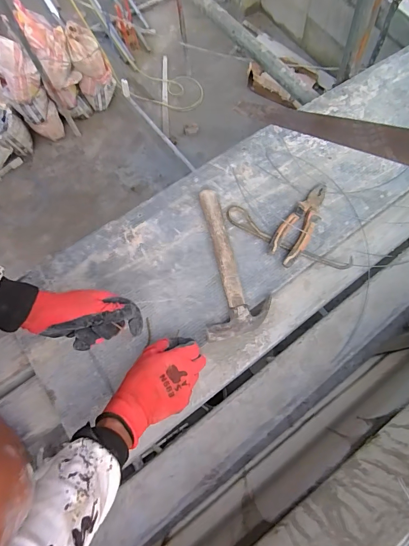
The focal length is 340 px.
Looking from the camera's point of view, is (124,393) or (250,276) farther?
(250,276)

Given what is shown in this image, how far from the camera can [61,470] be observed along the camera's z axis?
1.250ft

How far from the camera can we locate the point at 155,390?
0.480 meters

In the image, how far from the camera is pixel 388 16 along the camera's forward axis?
69.93 inches

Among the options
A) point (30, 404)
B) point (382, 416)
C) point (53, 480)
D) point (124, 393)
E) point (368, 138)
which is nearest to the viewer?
point (53, 480)

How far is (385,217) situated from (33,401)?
70.1 cm

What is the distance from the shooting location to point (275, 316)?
60.4 cm

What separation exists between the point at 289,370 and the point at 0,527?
1.385 feet

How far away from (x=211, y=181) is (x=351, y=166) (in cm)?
29.2

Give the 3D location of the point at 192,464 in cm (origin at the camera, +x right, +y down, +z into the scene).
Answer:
(-1.4, 28.8, 54.1)

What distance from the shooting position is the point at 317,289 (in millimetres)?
615

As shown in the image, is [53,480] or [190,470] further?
[190,470]

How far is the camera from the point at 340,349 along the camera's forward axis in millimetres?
573

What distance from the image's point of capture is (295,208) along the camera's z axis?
0.637 meters

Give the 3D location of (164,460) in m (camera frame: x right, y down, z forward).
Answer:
(-0.057, 0.284, 0.549)

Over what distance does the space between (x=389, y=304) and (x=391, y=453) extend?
26.3 cm

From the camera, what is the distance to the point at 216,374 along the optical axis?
0.582m

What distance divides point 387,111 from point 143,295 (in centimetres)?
66.0

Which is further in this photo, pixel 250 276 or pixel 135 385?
pixel 250 276

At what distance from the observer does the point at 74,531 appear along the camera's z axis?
339 millimetres

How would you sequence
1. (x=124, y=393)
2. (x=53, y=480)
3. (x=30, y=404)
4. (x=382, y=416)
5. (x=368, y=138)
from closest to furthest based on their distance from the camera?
1. (x=53, y=480)
2. (x=124, y=393)
3. (x=382, y=416)
4. (x=30, y=404)
5. (x=368, y=138)

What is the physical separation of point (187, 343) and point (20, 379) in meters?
0.288

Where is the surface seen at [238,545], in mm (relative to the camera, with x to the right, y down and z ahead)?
(52, 379, 498)
